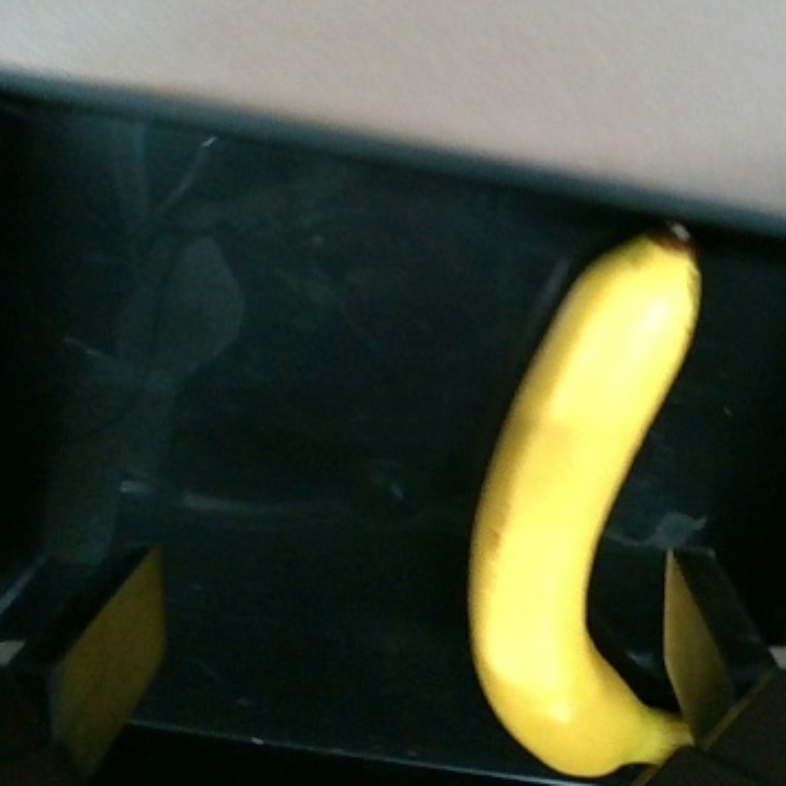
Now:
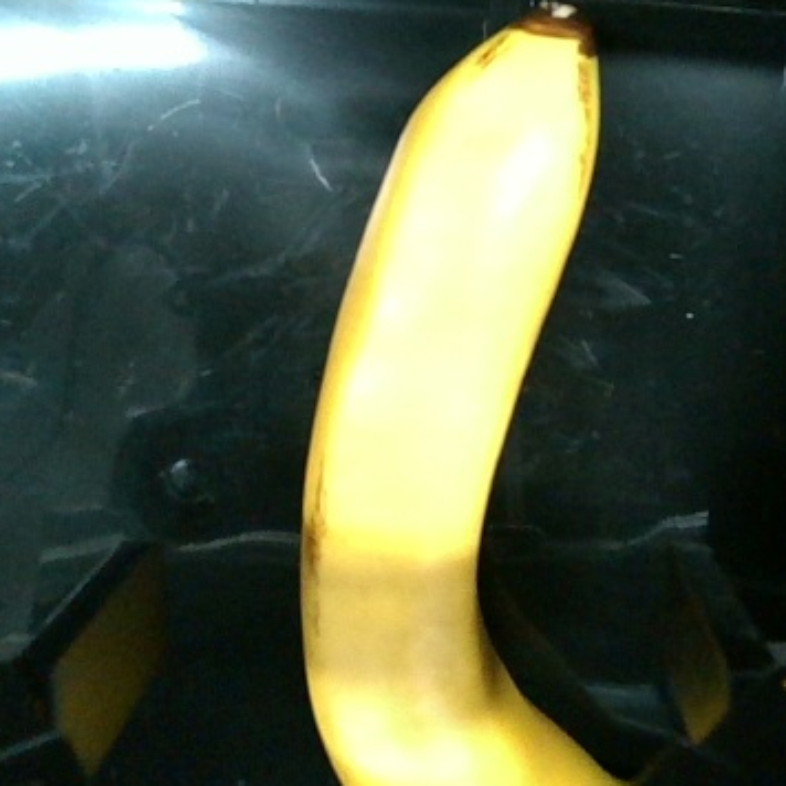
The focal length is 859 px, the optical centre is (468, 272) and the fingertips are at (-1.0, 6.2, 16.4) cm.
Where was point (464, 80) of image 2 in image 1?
[624, 277]
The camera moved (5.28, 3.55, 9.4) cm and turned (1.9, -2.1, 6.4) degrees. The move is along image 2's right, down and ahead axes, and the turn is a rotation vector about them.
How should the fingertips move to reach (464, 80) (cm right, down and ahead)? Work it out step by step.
In image 1: (624, 277)
Lens distortion: small
Corrected for the turn = (624, 277) rotated by (-1.9, 2.1, -6.4) degrees = (658, 286)
Shift in y = 286 − 80 = 206 px
Pixels from centre = 286 − 272 = 14 px
Depth = (focal length × move down − pixels from centre × move ahead) ÷ shift = (859 × 3.55 − 14 × 9.4) ÷ 206 = (3049.45 − 131.6) ÷ 206 = 2917.85 ÷ 206 = 14.2 cm
Right of the camera = (x − centre x) × depth ÷ focal length = (464 − 468) × 14.2 ÷ 859 = -0.1 cm
Down from the camera = (y − centre y) × depth ÷ focal length = (80 − 272) × 14.2 ÷ 859 = -3.2 cm
Offset = (right, down, depth) − fingertips = (-0.1, -3.2, 14.2) − (-1.0, 6.2, 16.4) = (0.9, -9.4, -2.2) cm
Between the fingers? no
